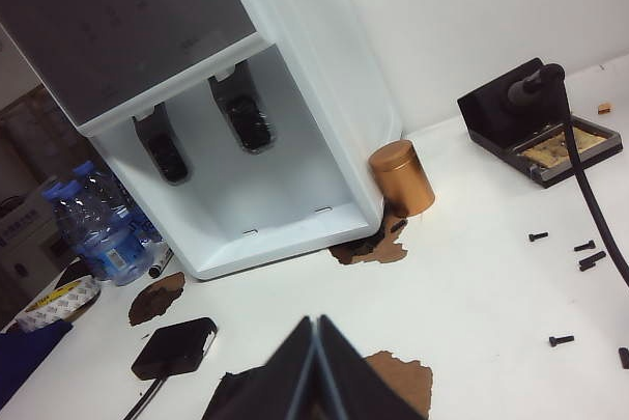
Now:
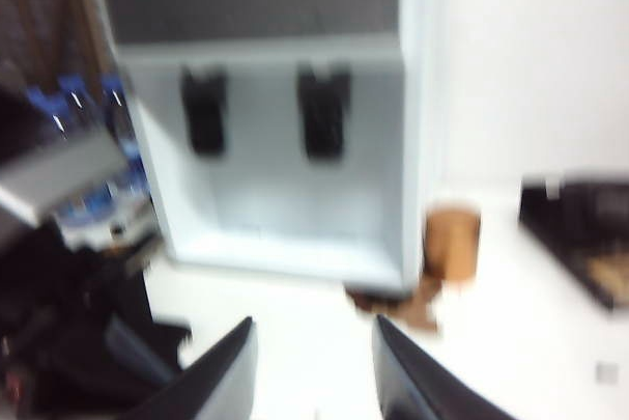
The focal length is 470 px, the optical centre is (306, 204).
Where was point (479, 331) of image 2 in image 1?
[438, 241]
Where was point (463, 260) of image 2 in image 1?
[417, 190]
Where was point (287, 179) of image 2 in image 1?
[253, 177]
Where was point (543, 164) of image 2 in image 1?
[489, 81]
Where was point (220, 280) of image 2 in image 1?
[233, 280]
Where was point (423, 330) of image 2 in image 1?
[392, 257]
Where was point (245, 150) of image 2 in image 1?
[210, 166]
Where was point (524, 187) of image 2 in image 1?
[463, 107]
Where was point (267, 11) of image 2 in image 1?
[162, 51]
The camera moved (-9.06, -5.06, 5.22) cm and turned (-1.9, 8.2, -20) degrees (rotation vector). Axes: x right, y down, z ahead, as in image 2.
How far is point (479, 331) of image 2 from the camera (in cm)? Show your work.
In image 1: (438, 241)
Lens distortion: small
Without the rotation = (438, 241) rotated by (1.9, -8.2, 20) degrees = (352, 255)
Parallax in x = 352 - 479 = -127 px
Pixels from centre = 352 - 306 = 46 px
Depth = (focal length * move right - pixels from centre * move ahead) / parallax = (470 * (-9.06) - 46 * 5.22) / (-127) = (-4258.2 - 240.12) / (-127) = -4498.32 / (-127) = 35.4 cm
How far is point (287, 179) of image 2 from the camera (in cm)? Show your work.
In image 1: (253, 177)
Lens distortion: small
Without the rotation = (253, 177) rotated by (1.9, -8.2, 20) degrees = (200, 132)
Parallax in x = 200 - 287 = -87 px
Pixels from centre = 200 - 306 = -106 px
Depth = (focal length * move right - pixels from centre * move ahead) / parallax = (470 * (-9.06) - (-106) * 5.22) / (-87) = (-4258.2 - (-553.32)) / (-87) = -3704.88 / (-87) = 42.6 cm
